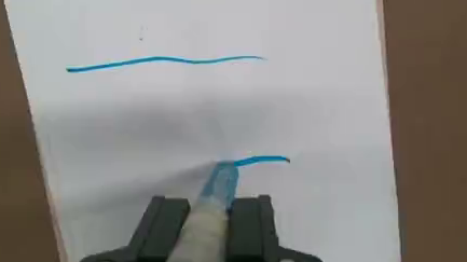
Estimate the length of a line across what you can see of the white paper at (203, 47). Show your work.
True size: about 21.9 cm
Edge pixels: (19, 62), (381, 34)
Size in the image = sqrt((381 - 19)^2 + (62 - 34)^2) = 363 px
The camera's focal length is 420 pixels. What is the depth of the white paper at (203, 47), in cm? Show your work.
Depth = focal length * true size / size in the image = 420 * 21.9 / 363 = 25.3 cm
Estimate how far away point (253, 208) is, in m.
0.138
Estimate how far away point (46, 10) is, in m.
0.231
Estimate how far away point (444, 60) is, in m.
0.284
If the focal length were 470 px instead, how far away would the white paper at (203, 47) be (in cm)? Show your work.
Depth = focal length * true size / size in the image = 470 * 21.9 / 363 = 28.4 cm
